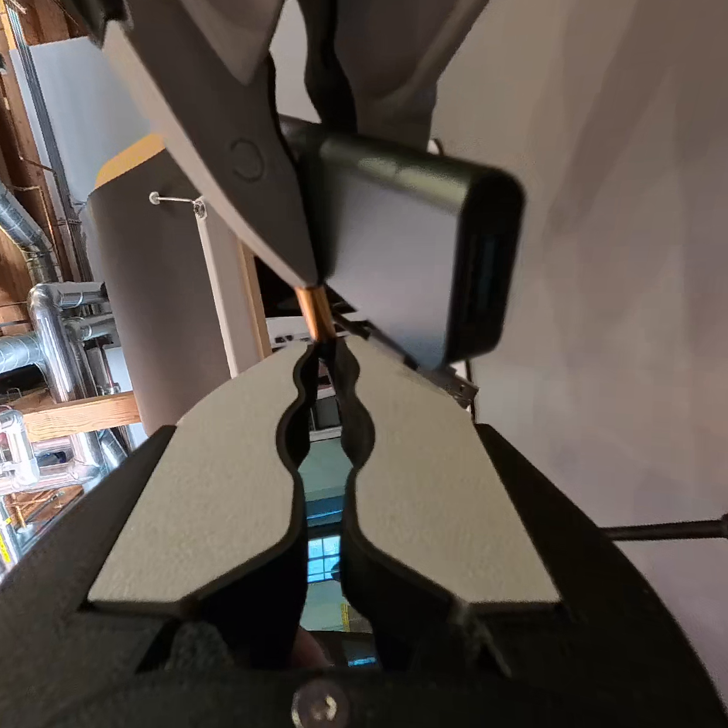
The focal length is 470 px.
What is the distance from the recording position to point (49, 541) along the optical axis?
6.6cm

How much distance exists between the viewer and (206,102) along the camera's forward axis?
8.4 centimetres

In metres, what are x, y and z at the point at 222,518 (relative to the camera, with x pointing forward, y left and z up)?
(0.072, 0.023, -0.025)

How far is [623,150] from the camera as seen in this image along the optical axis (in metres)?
0.161

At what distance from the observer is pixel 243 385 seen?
4.07 inches

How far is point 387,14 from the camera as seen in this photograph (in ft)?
0.290

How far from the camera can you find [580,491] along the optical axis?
0.731 ft

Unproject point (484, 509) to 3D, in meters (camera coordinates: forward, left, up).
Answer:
(0.077, -0.019, -0.024)

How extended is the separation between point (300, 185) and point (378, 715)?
88mm

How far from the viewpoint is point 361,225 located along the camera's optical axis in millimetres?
79

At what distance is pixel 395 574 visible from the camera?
6.6 centimetres

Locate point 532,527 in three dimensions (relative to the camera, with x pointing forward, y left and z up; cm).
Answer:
(7.5, -2.6, -2.6)

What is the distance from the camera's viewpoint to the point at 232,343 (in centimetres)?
36.2
